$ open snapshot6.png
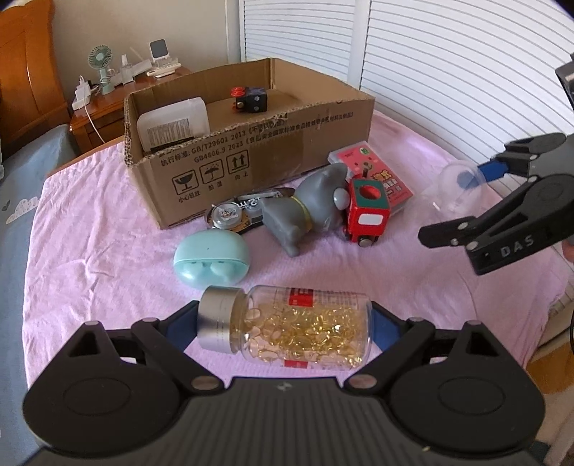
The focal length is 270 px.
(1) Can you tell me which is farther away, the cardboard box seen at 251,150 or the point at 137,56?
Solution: point at 137,56
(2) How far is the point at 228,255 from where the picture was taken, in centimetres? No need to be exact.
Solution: 18
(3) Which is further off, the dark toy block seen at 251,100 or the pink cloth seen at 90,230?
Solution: dark toy block
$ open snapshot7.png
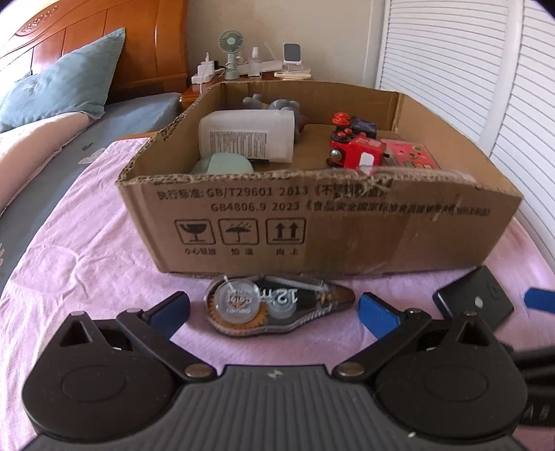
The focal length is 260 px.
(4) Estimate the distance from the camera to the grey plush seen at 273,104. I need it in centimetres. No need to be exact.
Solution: 26
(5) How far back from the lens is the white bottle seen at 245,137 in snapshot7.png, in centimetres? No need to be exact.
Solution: 20
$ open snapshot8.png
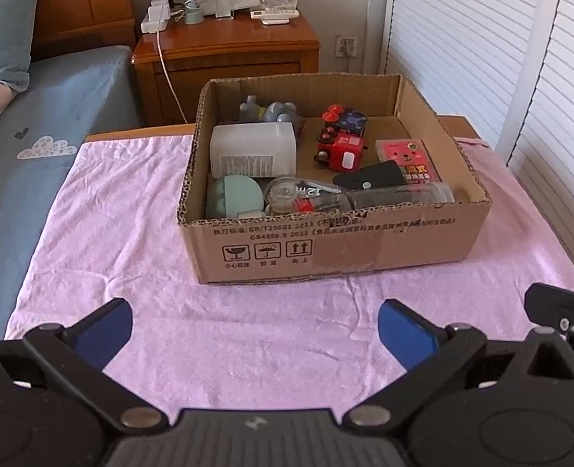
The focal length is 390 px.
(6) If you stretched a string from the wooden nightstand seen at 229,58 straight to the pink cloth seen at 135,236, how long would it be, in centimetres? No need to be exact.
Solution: 67
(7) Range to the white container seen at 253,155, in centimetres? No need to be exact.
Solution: 36
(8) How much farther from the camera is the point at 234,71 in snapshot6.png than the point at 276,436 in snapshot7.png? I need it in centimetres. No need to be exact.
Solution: 33
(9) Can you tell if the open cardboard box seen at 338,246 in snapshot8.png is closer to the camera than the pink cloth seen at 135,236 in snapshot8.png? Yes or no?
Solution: Yes
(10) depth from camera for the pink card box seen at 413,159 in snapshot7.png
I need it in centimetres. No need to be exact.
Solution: 22
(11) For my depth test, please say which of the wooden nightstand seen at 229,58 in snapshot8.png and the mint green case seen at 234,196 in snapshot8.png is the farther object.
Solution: wooden nightstand
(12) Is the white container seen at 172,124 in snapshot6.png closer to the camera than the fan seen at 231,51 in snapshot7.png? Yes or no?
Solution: Yes
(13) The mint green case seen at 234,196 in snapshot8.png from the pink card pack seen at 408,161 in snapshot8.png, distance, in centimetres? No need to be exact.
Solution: 19
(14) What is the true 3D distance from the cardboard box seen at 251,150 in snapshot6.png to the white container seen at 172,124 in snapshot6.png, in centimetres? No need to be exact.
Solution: 12
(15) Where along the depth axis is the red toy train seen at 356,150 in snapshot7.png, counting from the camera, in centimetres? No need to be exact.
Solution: 20
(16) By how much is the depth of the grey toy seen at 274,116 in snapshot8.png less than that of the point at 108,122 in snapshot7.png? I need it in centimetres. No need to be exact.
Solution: 21
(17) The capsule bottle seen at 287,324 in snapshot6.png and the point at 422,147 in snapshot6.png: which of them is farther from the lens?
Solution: point at 422,147 in snapshot6.png
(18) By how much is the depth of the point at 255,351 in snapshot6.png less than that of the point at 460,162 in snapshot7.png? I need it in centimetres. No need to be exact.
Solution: 6
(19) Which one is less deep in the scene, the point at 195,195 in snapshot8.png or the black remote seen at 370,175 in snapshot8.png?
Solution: point at 195,195 in snapshot8.png
